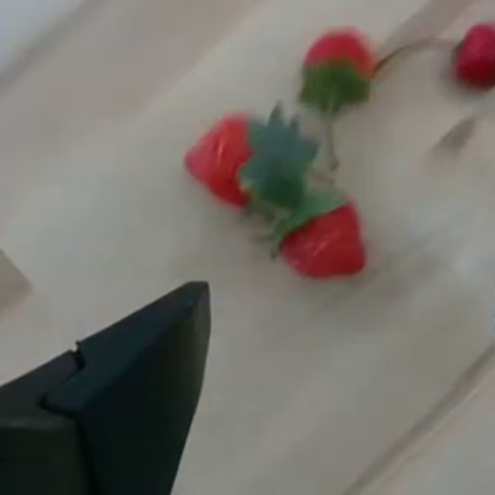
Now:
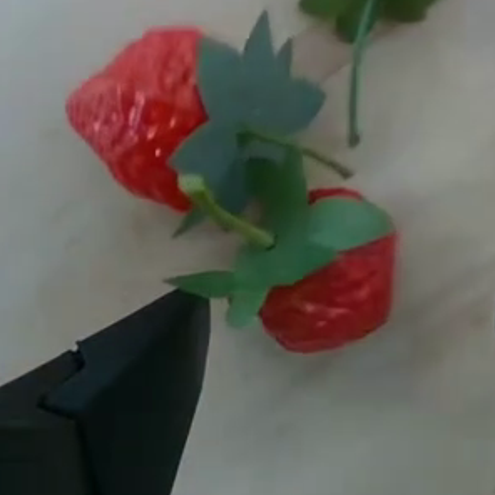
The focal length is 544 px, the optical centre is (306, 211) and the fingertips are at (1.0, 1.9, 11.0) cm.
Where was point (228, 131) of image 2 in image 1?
[265, 161]
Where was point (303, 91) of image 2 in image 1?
[307, 142]
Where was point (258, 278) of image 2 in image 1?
[279, 230]
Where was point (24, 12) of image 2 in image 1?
[159, 115]
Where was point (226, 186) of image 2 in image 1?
[265, 187]
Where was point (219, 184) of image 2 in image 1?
[261, 186]
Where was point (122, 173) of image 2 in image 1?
[212, 188]
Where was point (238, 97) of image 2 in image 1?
[268, 144]
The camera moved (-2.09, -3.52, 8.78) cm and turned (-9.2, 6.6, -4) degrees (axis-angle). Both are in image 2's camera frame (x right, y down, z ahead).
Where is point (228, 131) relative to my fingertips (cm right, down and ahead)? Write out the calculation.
In image 1: (265, 161)
Lens distortion: small
With the camera's turn undone = (265, 161) rotated by (9.2, -6.6, 4) degrees = (206, 64)
Shift in y = 64 − 131 = -67 px
Pixels from centre = 64 − 211 = -147 px
Depth = (focal length × move down − pixels from centre × move ahead) ÷ shift = (544 × (-3.52) − (-147) × 8.78) ÷ (-67) = (-1914.88 − (-1290.66)) ÷ (-67) = -624.22 ÷ (-67) = 9.3 cm
Right of the camera = (x − centre x) × depth ÷ focal length = (228 − 306) × 9.3 ÷ 544 = -1.3 cm
Down from the camera = (y − centre y) × depth ÷ focal length = (131 − 211) × 9.3 ÷ 544 = -1.4 cm
From the fingertips = (right, down, depth) − fingertips = (-1.3, -1.4, 9.3) − (1.0, 1.9, 11.0) = (-2.3, -3.3, -1.7) cm
Between the fingers? no
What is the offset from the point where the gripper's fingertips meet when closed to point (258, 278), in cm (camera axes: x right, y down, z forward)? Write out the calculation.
In image 1: (279, 230)
Lens distortion: small
With the camera's turn undone = (279, 230) rotated by (9.2, -6.6, 4) degrees = (217, 138)
Shift in y = 138 − 278 = -140 px
Pixels from centre = 138 − 211 = -73 px
Depth = (focal length × move down − pixels from centre × move ahead) ÷ shift = (544 × (-3.52) − (-73) × 8.78) ÷ (-140) = (-1914.88 − (-640.94)) ÷ (-140) = -1273.94 ÷ (-140) = 9.1 cm
Right of the camera = (x − centre x) × depth ÷ focal length = (258 − 306) × 9.1 ÷ 544 = -0.8 cm
Down from the camera = (y − centre y) × depth ÷ focal length = (278 − 211) × 9.1 ÷ 544 = 1.1 cm
From the fingertips = (right, down, depth) − fingertips = (-0.8, 1.1, 9.1) − (1.0, 1.9, 11.0) = (-1.8, -0.8, -1.9) cm
Between the fingers? maybe
